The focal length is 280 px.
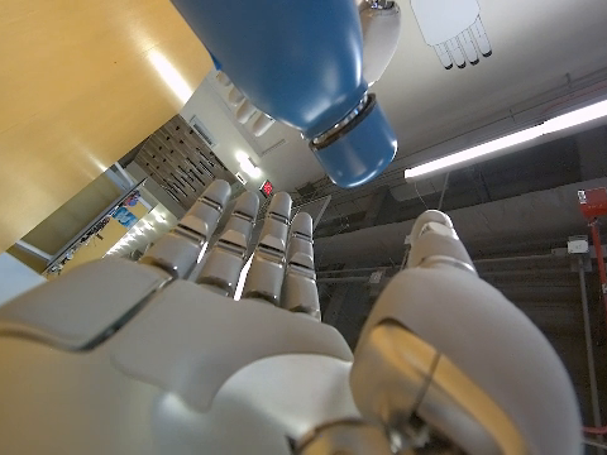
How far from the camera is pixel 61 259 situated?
2.880 metres

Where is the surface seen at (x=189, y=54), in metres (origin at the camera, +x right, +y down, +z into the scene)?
(-0.305, -0.425, 0.762)

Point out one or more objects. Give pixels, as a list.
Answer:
- bottle (286,51)

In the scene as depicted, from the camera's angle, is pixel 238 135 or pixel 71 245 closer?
pixel 71 245

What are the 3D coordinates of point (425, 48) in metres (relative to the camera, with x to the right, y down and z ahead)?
(1.409, -1.904, 3.253)

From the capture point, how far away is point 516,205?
232.9 cm

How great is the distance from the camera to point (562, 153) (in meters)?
3.022

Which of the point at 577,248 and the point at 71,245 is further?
the point at 71,245

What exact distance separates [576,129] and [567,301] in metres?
1.281

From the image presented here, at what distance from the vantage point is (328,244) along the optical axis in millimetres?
3430

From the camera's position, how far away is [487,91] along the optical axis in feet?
10.773

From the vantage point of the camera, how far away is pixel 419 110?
360.8 centimetres

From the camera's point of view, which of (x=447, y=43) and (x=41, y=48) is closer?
(x=41, y=48)

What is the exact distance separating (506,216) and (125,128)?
8.906 feet

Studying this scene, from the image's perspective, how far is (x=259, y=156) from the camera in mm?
4745

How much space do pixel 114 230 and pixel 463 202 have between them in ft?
13.525

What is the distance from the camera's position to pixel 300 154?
14.732ft

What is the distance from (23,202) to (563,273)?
3124mm
